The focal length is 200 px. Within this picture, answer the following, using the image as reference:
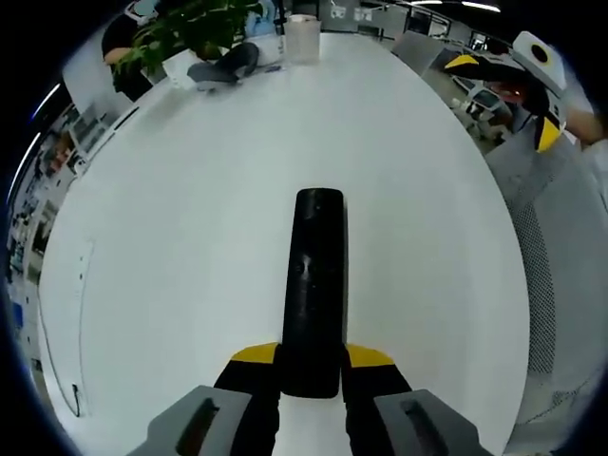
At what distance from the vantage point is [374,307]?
0.14 metres

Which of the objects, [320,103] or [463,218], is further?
[320,103]

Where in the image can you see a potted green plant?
[195, 25]

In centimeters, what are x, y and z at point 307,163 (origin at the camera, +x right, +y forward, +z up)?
(-0.8, 18.9, 8.0)

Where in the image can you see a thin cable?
(76, 395)

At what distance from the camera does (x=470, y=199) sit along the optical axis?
0.569ft

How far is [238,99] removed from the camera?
264 millimetres

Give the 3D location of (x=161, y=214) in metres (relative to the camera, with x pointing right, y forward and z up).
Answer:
(-0.169, 0.172, 0.033)

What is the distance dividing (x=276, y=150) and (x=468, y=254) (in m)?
0.22

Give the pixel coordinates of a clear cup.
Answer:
[302, 38]

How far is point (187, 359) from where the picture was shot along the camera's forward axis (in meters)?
0.12

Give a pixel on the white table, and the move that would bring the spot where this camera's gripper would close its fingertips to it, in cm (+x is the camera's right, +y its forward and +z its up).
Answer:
[191, 237], offset (-11.1, 3.5, 5.6)

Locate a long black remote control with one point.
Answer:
[313, 285]

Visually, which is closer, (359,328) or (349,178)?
(359,328)

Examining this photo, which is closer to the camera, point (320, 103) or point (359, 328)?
point (359, 328)

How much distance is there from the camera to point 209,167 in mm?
194

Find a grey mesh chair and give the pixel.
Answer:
(556, 257)

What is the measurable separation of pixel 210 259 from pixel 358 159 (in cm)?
17.1

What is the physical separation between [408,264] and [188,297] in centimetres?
18.1

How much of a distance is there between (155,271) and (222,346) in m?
0.10

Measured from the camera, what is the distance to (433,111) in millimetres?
249

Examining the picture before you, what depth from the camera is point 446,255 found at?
0.15 meters

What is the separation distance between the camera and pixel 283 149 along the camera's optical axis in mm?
199
